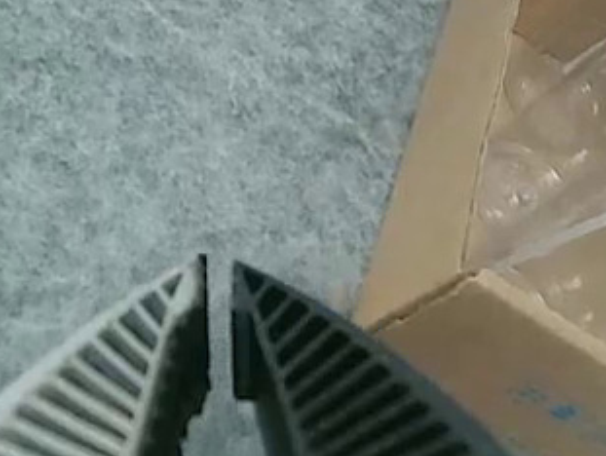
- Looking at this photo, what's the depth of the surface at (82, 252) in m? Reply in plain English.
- Depth: 0.197m.
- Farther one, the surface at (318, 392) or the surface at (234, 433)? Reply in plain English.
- That's the surface at (234, 433).
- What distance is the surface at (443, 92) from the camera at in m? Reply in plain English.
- Depth: 0.255m.
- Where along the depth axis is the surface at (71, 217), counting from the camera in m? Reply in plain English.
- I'd say 0.198m.
